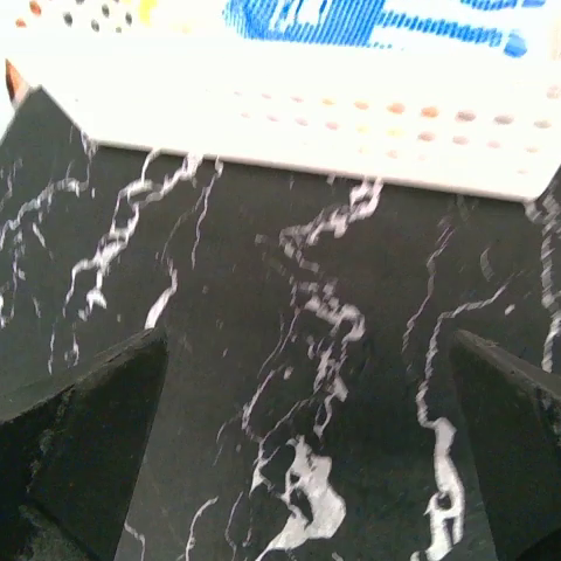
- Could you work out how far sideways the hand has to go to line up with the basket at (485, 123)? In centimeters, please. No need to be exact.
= right: 7
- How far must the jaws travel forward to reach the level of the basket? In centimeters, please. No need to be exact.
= 9
